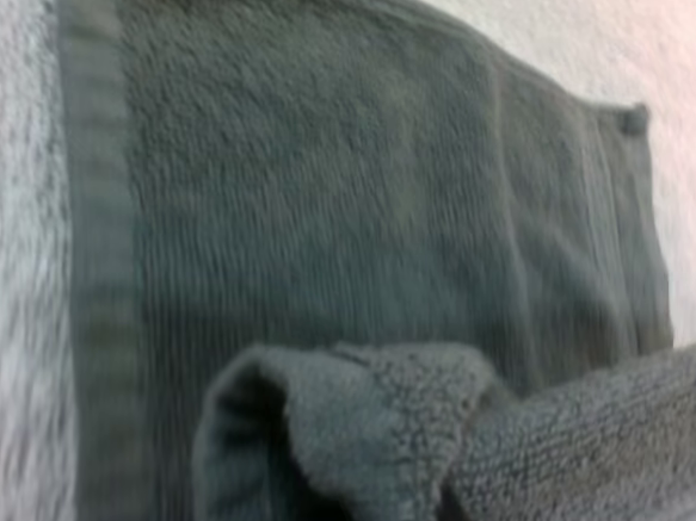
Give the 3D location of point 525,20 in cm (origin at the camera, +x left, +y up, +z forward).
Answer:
(-6.8, 9.2, 28.1)

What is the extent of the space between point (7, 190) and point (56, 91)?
22mm

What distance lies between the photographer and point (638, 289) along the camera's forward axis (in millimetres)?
322

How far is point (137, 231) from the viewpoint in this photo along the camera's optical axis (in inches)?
5.68

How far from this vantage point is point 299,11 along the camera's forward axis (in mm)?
190

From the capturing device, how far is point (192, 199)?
155mm

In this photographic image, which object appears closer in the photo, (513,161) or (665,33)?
(513,161)

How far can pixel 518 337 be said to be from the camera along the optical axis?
162 millimetres

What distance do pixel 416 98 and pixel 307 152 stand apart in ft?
0.173

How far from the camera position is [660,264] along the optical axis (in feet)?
1.142

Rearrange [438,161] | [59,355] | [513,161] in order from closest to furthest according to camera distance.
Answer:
[59,355], [438,161], [513,161]

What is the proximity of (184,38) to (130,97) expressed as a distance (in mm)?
22

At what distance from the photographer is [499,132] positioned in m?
0.251

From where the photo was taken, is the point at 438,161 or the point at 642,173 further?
the point at 642,173

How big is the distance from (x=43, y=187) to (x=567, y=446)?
9.7 centimetres

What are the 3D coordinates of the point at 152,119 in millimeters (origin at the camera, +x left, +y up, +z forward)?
(40, 29, 151)

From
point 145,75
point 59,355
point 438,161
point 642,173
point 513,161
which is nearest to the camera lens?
point 59,355

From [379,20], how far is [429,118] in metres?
0.032

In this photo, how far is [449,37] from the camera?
0.238 m

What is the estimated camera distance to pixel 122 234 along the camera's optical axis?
141 millimetres

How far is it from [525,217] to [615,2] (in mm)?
163

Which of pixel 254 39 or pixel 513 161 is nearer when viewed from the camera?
pixel 254 39

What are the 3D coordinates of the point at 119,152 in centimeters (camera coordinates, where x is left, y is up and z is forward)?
(4.5, 2.1, 14.4)
